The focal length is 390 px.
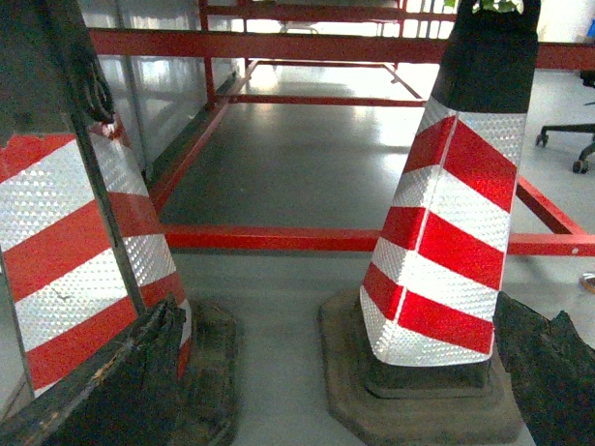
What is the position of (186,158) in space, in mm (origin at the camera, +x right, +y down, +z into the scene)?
(-349, -204, 1241)

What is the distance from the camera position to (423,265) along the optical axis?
0.55 meters

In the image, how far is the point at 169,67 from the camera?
1.45 metres

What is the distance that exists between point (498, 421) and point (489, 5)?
0.60 metres

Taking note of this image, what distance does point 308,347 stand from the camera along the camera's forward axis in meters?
0.76

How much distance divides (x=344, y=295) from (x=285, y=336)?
164 millimetres

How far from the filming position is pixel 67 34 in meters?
0.38

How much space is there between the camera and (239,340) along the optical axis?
77.9 cm

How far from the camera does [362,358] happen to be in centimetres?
69.6

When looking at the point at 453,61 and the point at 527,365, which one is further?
the point at 453,61

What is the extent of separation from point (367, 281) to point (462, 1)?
460 mm

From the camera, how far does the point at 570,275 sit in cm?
98.5

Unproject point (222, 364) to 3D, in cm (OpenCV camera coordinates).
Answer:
(-12.9, 24.2, 66.6)

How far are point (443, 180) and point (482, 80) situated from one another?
0.409 feet

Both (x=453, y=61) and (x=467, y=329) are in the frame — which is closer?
(x=453, y=61)

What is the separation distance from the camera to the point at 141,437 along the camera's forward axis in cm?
7.8

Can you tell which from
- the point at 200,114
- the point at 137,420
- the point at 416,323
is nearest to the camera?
the point at 137,420

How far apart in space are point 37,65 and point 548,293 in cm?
105.6

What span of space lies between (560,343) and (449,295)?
1.728 feet

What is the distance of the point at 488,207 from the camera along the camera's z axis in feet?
1.69

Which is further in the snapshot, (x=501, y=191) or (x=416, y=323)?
(x=416, y=323)

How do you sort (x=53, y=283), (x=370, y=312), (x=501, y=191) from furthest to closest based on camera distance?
(x=370, y=312) → (x=501, y=191) → (x=53, y=283)

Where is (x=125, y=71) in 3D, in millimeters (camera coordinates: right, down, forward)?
(-478, -423, 1101)
